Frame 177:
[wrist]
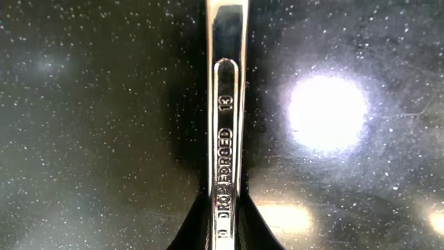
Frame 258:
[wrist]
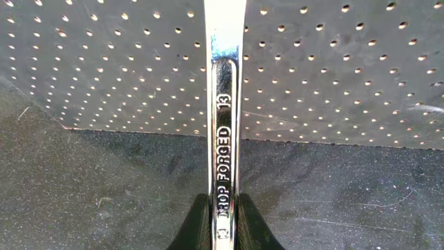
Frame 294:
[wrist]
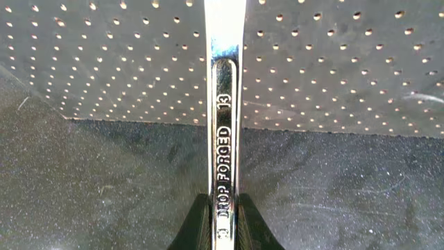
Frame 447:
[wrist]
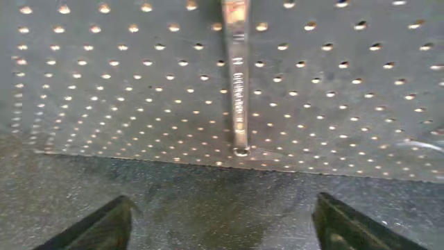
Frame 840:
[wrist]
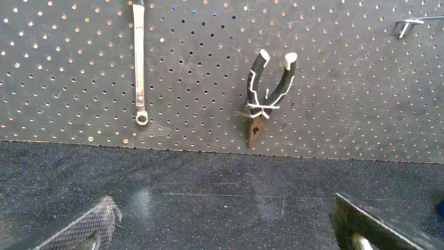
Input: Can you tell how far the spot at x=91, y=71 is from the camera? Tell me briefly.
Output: Its depth is about 11.8 inches.
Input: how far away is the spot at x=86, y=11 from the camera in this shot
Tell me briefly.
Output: About 10.6 inches from the camera.
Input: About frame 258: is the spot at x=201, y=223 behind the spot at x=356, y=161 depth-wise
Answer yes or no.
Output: no
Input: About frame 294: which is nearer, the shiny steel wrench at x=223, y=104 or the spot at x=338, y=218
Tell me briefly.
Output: The shiny steel wrench at x=223, y=104, it seems.
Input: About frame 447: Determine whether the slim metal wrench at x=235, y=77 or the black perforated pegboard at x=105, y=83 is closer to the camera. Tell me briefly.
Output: Closer: the slim metal wrench
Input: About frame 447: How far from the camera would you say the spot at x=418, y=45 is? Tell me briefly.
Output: Roughly 4.8 inches from the viewpoint.
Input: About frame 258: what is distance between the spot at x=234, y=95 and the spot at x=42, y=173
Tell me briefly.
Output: Best guess: 13.5 inches.
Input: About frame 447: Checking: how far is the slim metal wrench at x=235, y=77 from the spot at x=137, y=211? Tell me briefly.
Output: Best guess: 7.7 inches.
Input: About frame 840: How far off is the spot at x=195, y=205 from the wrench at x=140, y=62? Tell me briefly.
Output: The distance is about 7.8 inches.
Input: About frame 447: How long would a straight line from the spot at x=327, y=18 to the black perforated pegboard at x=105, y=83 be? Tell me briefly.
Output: It's about 6.5 inches.
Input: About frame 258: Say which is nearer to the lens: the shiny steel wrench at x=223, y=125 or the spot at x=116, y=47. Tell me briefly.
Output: It's the shiny steel wrench at x=223, y=125.
